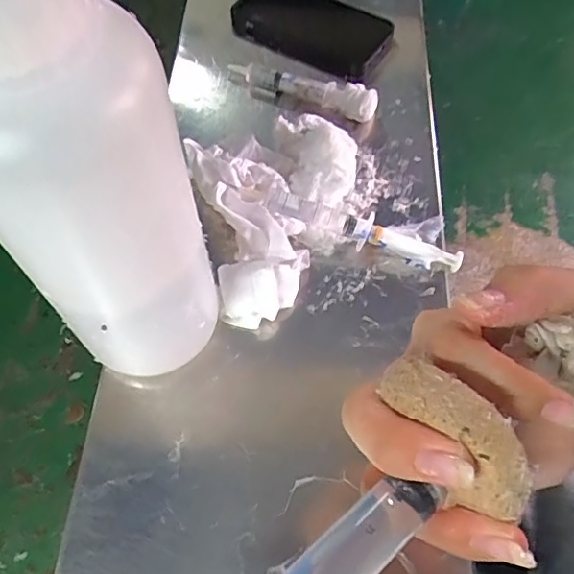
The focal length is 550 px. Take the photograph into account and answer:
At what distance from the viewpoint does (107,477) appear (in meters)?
0.335

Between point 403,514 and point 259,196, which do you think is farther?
point 259,196

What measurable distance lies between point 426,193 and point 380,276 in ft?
0.288

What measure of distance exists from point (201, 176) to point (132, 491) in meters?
0.213

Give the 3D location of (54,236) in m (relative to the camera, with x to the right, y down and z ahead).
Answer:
(-0.099, -0.021, 0.235)

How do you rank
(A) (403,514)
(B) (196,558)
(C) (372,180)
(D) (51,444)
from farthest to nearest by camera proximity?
(C) (372,180) → (D) (51,444) → (B) (196,558) → (A) (403,514)

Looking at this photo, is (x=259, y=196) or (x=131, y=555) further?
(x=259, y=196)

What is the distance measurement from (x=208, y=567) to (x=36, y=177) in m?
0.232

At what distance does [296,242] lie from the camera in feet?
1.361

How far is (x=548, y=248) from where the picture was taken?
133.6cm

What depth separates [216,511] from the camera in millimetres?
325

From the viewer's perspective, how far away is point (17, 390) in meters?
0.392

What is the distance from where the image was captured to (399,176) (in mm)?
449

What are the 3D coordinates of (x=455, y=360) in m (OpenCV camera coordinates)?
(0.051, 0.022, 0.169)

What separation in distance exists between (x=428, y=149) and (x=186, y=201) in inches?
10.30

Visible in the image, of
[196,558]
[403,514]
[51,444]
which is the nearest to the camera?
[403,514]

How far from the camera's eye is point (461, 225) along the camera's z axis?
135.7 centimetres

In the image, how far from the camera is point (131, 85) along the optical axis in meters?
0.209

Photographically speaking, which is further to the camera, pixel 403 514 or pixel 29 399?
pixel 29 399

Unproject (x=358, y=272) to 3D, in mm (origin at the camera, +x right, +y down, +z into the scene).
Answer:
(52, -11, 405)

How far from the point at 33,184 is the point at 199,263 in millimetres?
123

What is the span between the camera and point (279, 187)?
0.400m

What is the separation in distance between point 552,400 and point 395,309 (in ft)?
0.757
